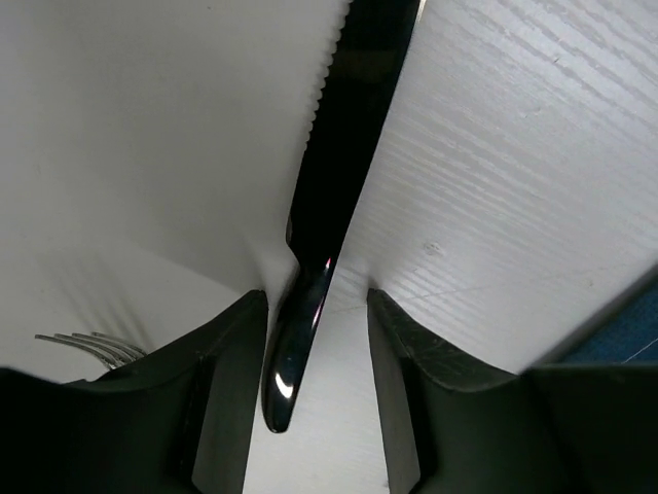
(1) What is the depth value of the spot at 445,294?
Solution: About 0.148 m.
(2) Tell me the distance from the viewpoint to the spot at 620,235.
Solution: About 0.133 m.
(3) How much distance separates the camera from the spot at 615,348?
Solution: About 0.154 m.
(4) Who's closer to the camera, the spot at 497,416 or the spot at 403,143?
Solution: The spot at 497,416.
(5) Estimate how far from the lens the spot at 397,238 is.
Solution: About 0.135 m.
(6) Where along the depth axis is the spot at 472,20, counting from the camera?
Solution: About 0.101 m.
